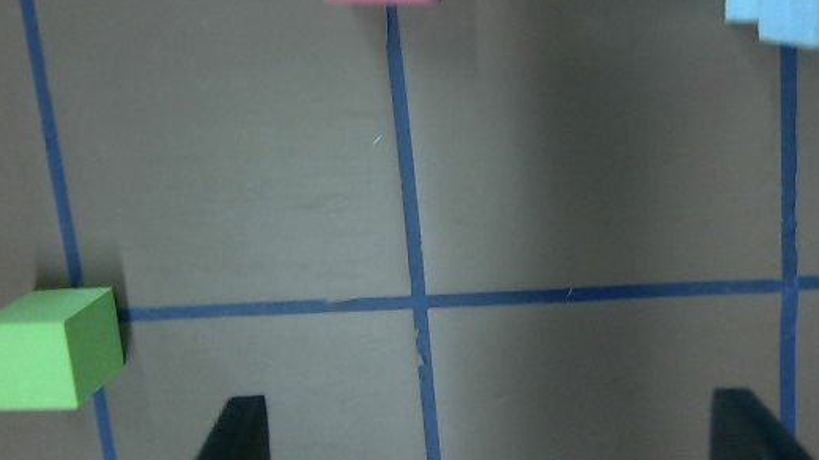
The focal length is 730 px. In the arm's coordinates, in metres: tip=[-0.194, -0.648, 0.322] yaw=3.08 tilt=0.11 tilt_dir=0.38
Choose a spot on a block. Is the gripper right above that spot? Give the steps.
Block: at (51, 347)
Going straight down, the gripper lands at: (495, 158)
Offset right in the picture ≈ -0.277 m
Offset up in the picture ≈ -0.110 m
Picture right, in the arm's axes = (cos(yaw), sin(yaw)) = (cos(3.08), sin(3.08)) = (-0.998, 0.062)
Picture up, in the arm's axes = (-sin(yaw), cos(yaw)) = (-0.062, -0.998)
Move = offset right × picture right + offset up × picture up = -0.277 × (-0.998, 0.062) + (-0.110) × (-0.062, -0.998) = (0.283, 0.093) m
Goal = tip + move = (-0.194, -0.648) + (0.283, 0.093) = (0.089, -0.555) m
Length of the move = √(0.283² + 0.093²) = 0.298 m
Lined up (within 0.02 m)? 0.298 ≥ 0.02, so no
